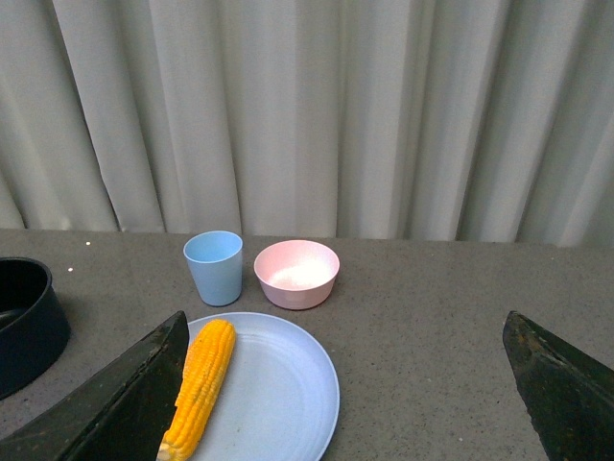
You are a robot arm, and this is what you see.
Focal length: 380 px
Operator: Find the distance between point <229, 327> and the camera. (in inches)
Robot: About 17.4 in.
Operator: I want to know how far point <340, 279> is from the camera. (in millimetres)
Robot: Close to 583 mm.
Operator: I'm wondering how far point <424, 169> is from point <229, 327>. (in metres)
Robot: It's about 0.422 m.
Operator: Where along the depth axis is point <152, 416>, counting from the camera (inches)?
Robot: About 3.2 in.
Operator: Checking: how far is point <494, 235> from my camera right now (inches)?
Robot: About 26.8 in.
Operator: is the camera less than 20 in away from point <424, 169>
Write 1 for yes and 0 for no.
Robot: 0
